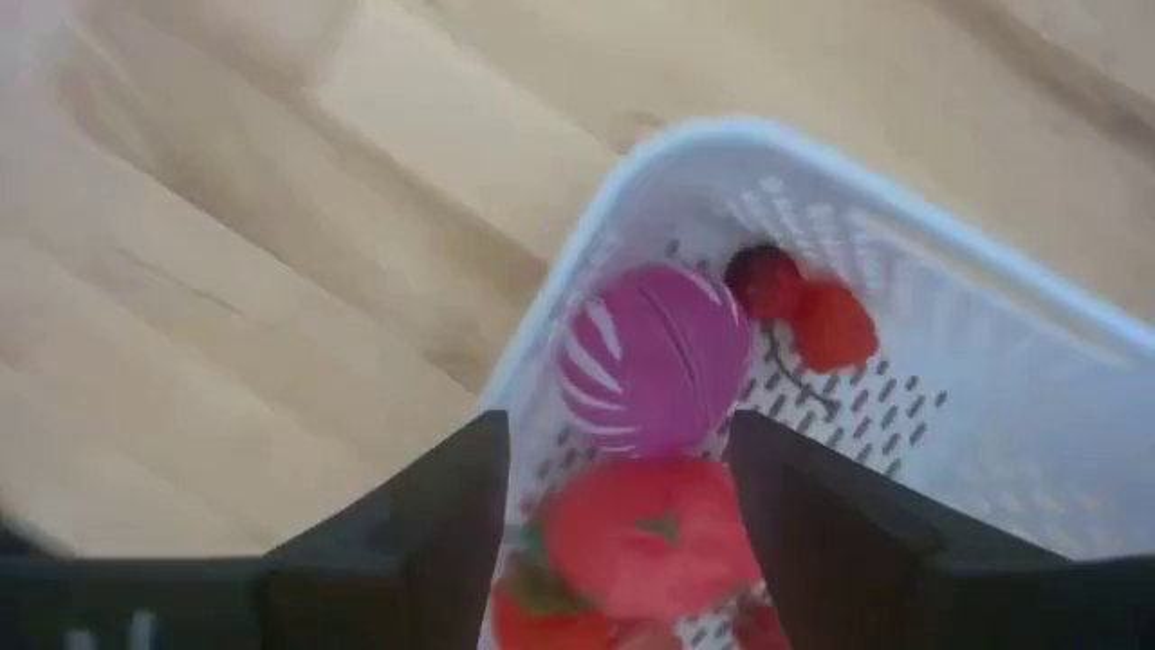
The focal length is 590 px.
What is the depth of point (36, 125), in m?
0.20
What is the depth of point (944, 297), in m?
0.18
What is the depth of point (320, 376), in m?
0.21
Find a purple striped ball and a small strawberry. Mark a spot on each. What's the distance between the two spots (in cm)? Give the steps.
Purple striped ball: at (659, 336), depth ≈ 14.8 cm
Small strawberry: at (764, 277), depth ≈ 17.4 cm
Offset across the image ≈ 3.9 cm
Depth offset = 17.4 - 14.8 = 2.6 cm
Straight-line distance = √(offset across the image² + depth offset²) = √(3.9² + 2.6²) = 4.7 cm
